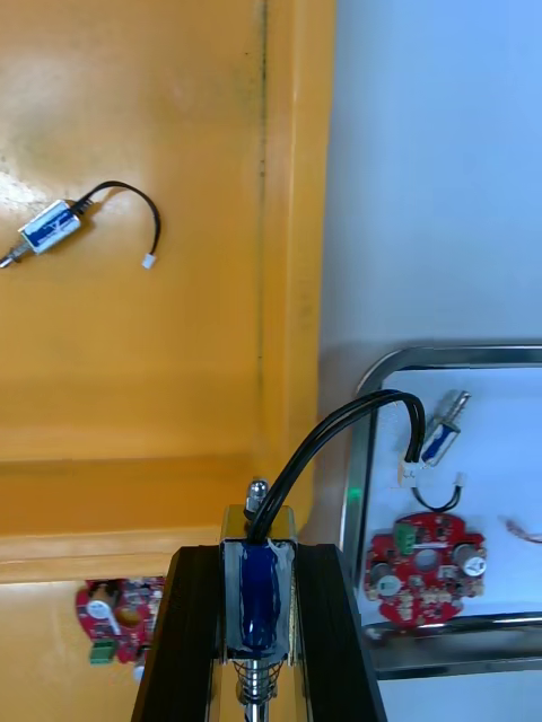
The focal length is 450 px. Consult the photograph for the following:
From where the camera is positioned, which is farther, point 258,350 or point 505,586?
point 505,586

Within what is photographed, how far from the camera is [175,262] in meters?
0.254

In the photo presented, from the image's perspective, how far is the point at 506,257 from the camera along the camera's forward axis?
0.893 ft

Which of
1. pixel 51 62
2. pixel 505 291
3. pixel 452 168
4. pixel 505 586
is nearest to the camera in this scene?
pixel 51 62

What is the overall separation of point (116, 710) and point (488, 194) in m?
0.457

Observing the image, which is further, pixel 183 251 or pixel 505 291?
pixel 505 291

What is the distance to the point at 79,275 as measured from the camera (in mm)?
251

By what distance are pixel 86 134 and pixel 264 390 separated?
17.3 centimetres

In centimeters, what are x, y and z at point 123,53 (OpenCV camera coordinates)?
(-6.9, -15.1, 22.3)

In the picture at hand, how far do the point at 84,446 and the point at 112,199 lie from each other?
15.2 centimetres

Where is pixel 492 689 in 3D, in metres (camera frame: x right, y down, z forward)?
(0.202, 0.296, 0.382)

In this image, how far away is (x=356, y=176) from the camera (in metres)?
0.251

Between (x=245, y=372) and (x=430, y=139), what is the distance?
17.2 centimetres

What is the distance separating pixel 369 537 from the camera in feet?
1.044

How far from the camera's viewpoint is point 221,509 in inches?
9.57

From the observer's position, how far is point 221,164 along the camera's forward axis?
9.51 inches

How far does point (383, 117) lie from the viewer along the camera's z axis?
0.244 m

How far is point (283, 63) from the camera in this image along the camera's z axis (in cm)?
19.0

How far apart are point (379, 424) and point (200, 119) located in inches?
8.41

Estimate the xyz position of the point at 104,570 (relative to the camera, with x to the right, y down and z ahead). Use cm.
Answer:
(-8.2, 11.6, 23.1)

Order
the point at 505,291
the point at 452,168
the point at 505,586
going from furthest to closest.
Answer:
the point at 505,586 > the point at 505,291 > the point at 452,168

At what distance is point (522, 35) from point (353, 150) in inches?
4.26

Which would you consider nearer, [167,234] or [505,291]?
[167,234]
